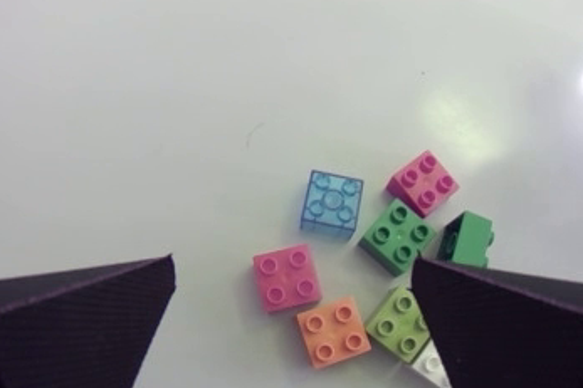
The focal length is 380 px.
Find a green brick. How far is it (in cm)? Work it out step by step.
Position in the image: (399, 235)
Endpoints: (378, 260), (417, 215)
Size in the image = √((417 − 378)² + (260 − 215)²) = 60 px
Actual size ≈ 3.4 cm
Depth = focal length × actual size / size in the image = 380 × 3.4 / 60 = 21.5 cm
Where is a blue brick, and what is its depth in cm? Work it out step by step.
Position in the image: (328, 215)
Endpoints: (325, 234), (338, 175)
Size in the image = √((338 − 325)² + (234 − 175)²) = 60 px
Actual size ≈ 3.4 cm
Depth = focal length × actual size / size in the image = 380 × 3.4 / 60 = 21.5 cm
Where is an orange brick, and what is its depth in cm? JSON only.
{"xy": [331, 325], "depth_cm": 18.4}
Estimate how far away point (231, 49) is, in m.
0.282
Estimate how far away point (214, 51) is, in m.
0.282
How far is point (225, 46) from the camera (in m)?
0.284
